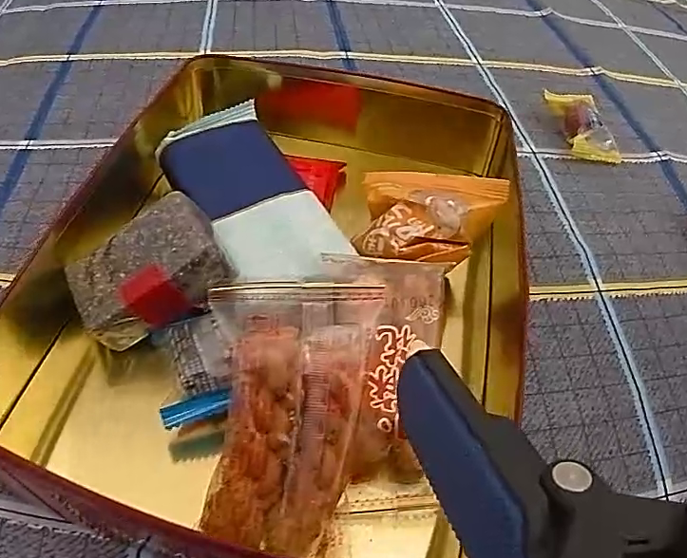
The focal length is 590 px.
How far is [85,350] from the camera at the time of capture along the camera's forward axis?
22.1 cm

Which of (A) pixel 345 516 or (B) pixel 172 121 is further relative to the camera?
(B) pixel 172 121

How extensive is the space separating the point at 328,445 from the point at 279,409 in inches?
0.77

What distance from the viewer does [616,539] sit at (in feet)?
0.232

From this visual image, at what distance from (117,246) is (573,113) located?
29.0cm

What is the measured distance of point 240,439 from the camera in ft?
0.574

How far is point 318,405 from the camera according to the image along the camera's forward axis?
0.181m

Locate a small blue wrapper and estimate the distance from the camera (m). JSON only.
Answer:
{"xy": [196, 411], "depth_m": 0.196}

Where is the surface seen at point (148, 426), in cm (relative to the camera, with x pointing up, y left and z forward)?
(-5.7, 7.0, 20.7)

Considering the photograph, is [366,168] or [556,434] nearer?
[556,434]

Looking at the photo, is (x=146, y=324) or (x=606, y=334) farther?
(x=606, y=334)

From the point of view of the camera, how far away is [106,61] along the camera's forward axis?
0.375 meters

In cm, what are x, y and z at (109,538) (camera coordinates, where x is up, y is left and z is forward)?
(-9.2, 7.3, 17.6)

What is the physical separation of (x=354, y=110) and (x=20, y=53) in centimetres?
27.7

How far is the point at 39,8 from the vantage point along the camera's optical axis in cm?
43.6

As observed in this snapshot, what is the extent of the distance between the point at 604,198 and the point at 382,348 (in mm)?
199

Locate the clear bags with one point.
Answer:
(286, 435)

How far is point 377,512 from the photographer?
19.6 centimetres

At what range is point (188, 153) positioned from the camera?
267mm
